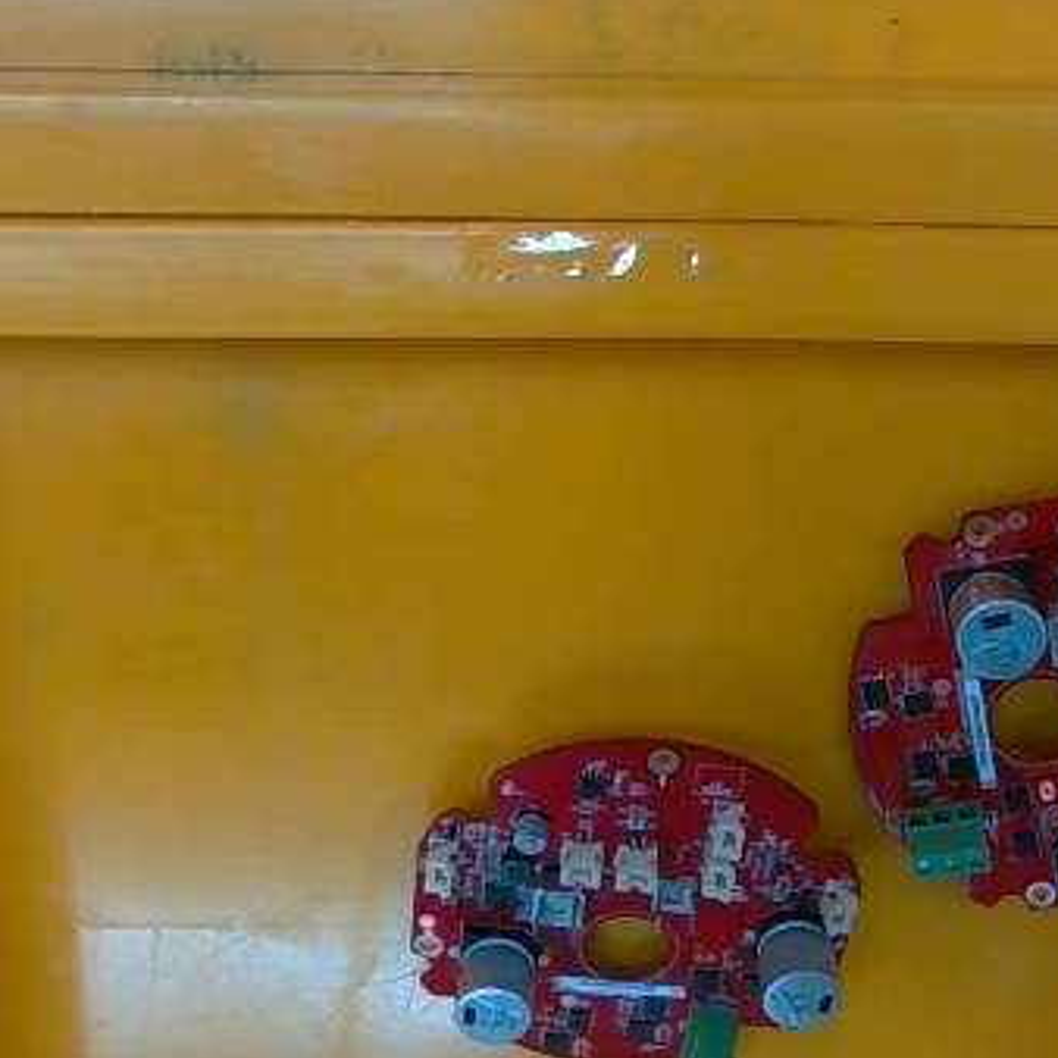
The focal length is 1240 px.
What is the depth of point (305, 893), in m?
0.266
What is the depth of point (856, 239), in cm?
15.9
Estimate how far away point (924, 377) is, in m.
0.231
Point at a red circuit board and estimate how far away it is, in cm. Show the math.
Location: (467, 878)
Edges: (414, 903), (856, 903)
Apparent span = 856 − 414 = 442 px
Real span ≈ 9.1 cm
Depth = focal length × real span ÷ apparent span = 1240 × 9.1 ÷ 442 = 25.5 cm
